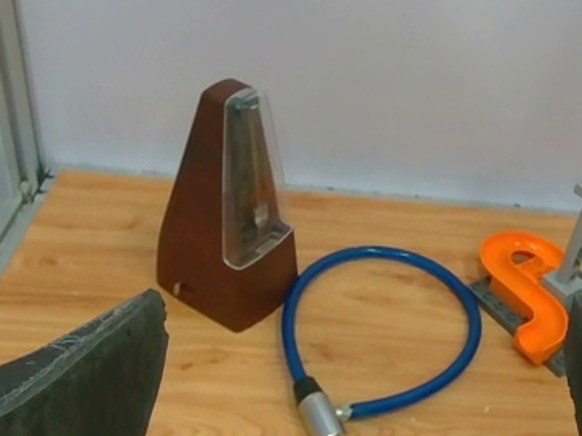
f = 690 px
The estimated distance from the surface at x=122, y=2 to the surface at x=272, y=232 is 291 millimetres.
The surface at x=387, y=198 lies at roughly 791 millimetres from the camera.
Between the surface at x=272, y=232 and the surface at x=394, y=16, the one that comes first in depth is the surface at x=272, y=232.
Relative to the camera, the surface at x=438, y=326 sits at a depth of 626 millimetres.
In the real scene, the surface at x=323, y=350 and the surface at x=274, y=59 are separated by 316 millimetres, point to point.
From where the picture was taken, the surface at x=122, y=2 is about 709 millimetres away.
